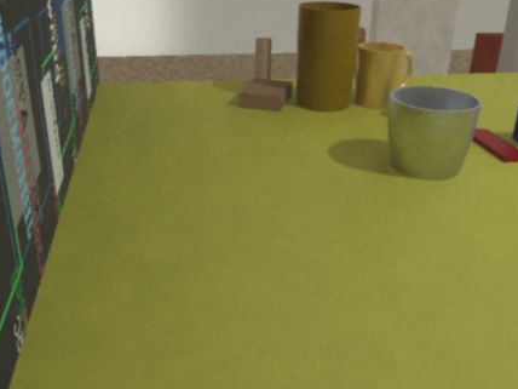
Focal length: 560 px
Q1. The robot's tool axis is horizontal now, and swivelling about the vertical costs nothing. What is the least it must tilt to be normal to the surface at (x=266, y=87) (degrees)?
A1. 90°.

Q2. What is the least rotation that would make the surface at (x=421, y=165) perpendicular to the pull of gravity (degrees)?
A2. 80°.

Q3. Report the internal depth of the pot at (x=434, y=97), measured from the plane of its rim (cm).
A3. 10 cm.

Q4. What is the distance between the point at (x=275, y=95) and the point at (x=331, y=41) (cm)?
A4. 13 cm.

